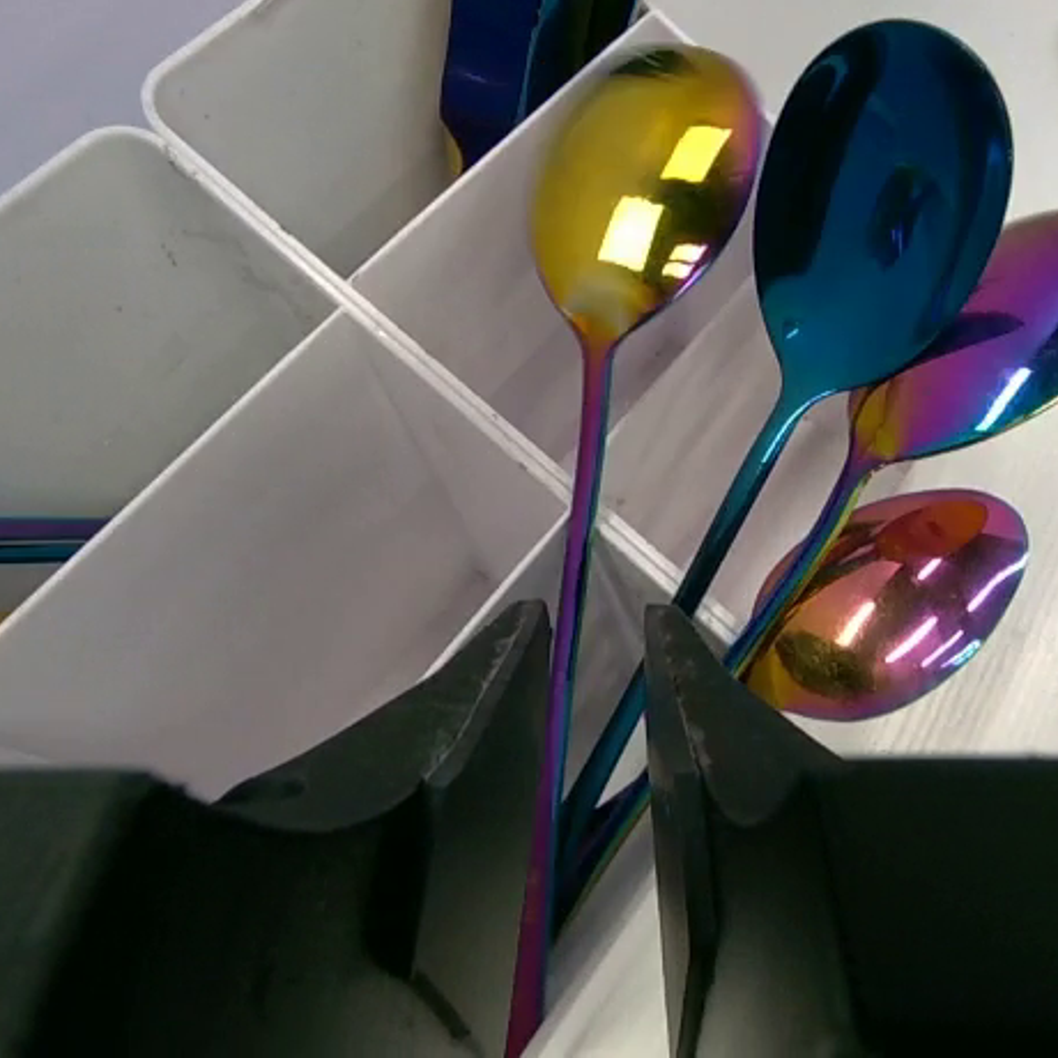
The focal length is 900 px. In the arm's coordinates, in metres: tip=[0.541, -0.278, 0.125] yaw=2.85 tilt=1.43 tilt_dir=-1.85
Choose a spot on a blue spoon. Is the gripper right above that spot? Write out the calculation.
Blue spoon: at (884, 182)
Where the gripper would land: (635, 775)
Gap right in the picture ≈ 0.046 m
Gap up in the picture ≈ 0.046 m
Picture right, in the arm's axes = (cos(yaw), sin(yaw)) = (cos(2.85), sin(2.85)) = (-0.958, 0.287)
Picture up, in the arm's axes = (-sin(yaw), cos(yaw)) = (-0.287, -0.958)
Move = gap right × picture right + gap up × picture up = 0.046 × (-0.958, 0.287) + 0.046 × (-0.287, -0.958) = (-0.057, -0.031) m
Goal = tip + move = (0.541, -0.278) + (-0.057, -0.031) = (0.484, -0.309) m
Length of the move = √((-0.057)² + (-0.031)²) = 0.065 m
Lined up (within 0.02 m)? 0.065 ≥ 0.02, so no
